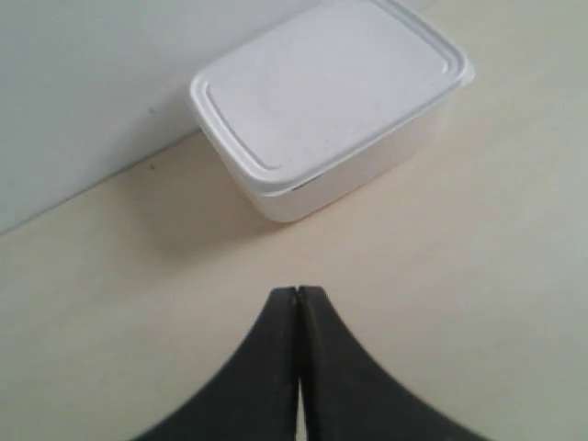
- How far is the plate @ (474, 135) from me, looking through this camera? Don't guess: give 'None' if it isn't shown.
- None
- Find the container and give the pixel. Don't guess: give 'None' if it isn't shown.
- (331, 91)
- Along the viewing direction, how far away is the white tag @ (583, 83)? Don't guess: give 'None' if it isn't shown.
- None
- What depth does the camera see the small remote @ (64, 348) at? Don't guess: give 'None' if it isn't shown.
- None
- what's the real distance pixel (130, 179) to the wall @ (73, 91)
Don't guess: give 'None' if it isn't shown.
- Close to 9.6 centimeters.
